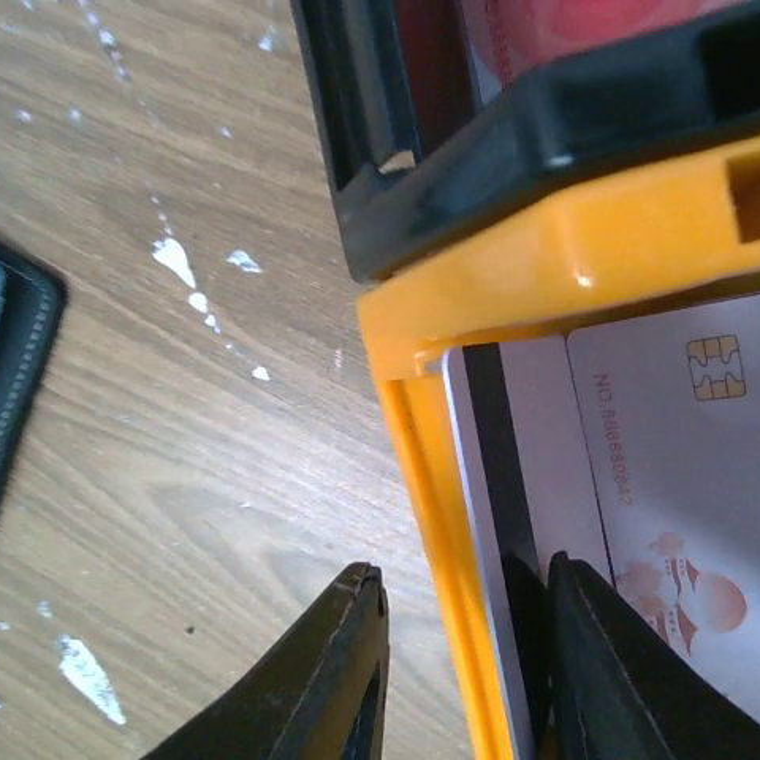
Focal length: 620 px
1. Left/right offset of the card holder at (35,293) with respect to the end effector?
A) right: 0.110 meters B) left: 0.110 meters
B) left: 0.110 meters
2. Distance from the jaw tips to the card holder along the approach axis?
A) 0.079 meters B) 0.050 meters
A) 0.079 meters
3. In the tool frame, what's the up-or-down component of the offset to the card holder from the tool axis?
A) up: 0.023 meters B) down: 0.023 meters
A) up: 0.023 meters
